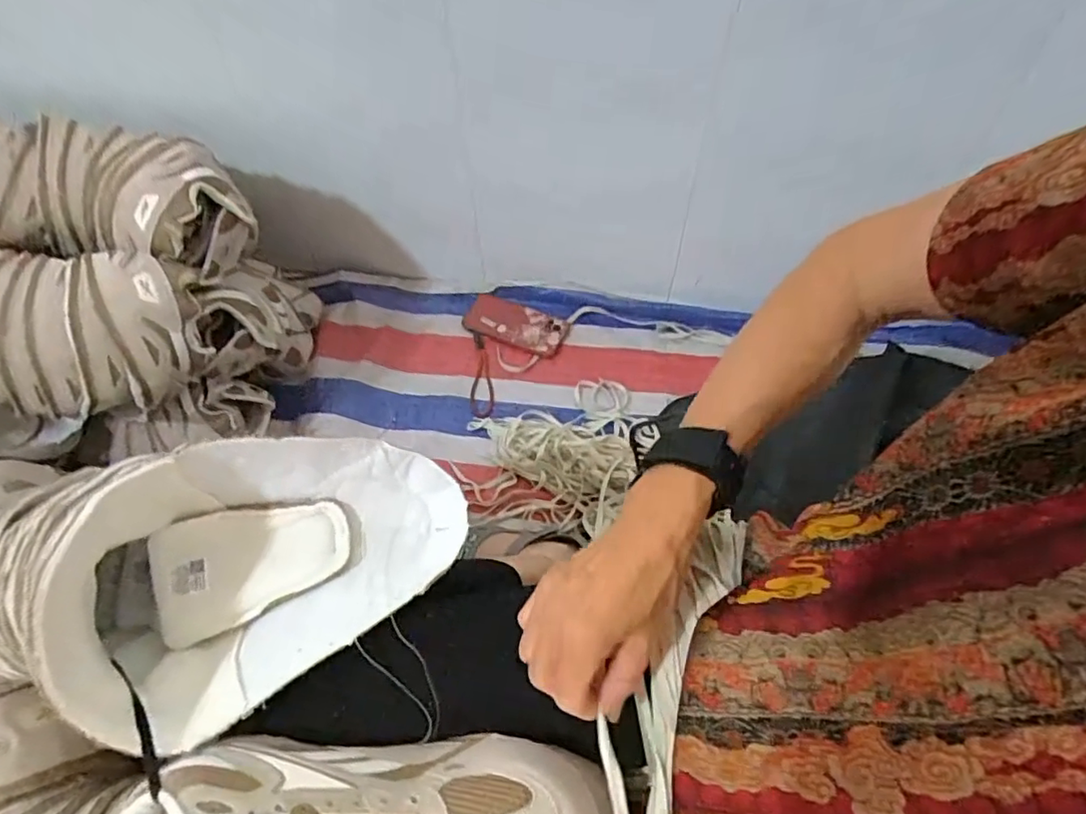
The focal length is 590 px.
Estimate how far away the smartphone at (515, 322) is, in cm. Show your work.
Opposite edges: (469, 308), (563, 341)
Physical size across the view ≈ 16.0 cm
Size in the image = √((563 − 469)² + (341 − 308)²) = 100 px
Distance from the camera = focal length × physical size / size in the image = 590 × 16.0 / 100 = 94.4 cm
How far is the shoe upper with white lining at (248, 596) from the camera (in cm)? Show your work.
Opposite edges: (61, 715), (427, 458)
Physical size across the view ≈ 28.4 cm
Size in the image = √((427 − 61)² + (715 − 458)²) = 447 px
Distance from the camera = focal length × physical size / size in the image = 590 × 28.4 / 447 = 37.5 cm
